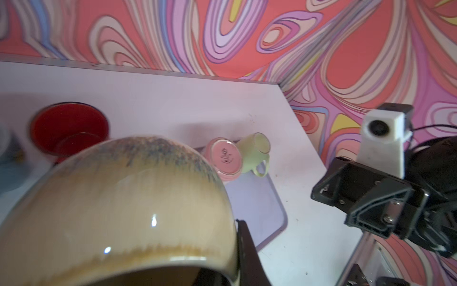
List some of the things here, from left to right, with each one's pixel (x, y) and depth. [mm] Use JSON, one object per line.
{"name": "red mug", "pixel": [62, 130], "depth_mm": 275}
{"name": "pink cup", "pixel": [223, 155], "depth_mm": 318}
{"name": "light green mug", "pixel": [254, 148], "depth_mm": 390}
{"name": "purple tray", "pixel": [254, 200], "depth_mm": 443}

